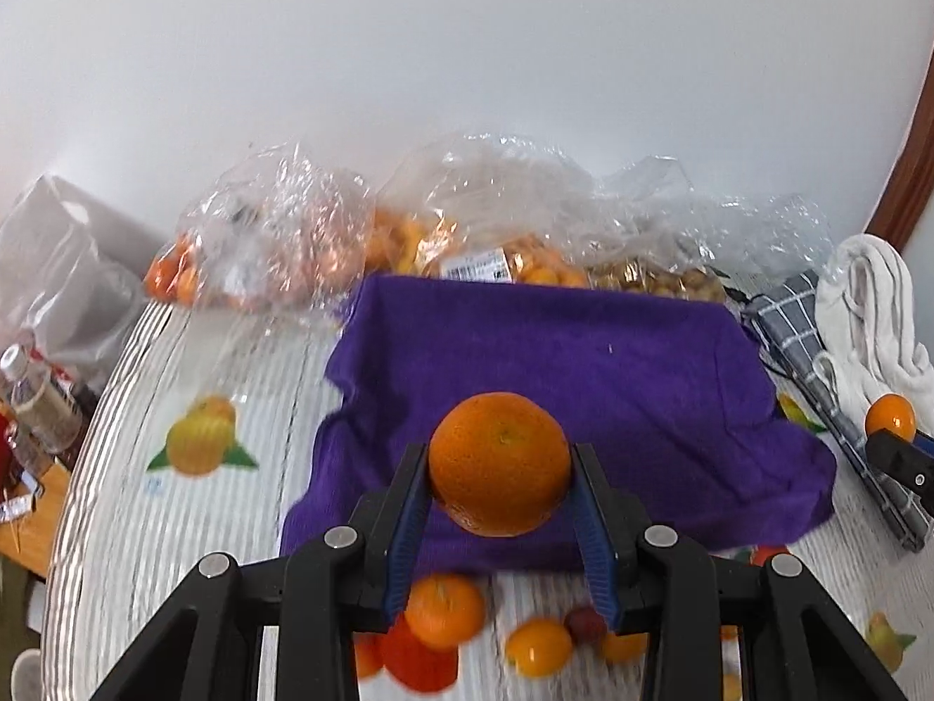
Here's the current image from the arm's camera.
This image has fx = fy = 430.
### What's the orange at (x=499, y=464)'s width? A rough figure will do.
4 centimeters

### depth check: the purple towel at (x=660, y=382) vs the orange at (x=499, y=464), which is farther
the purple towel

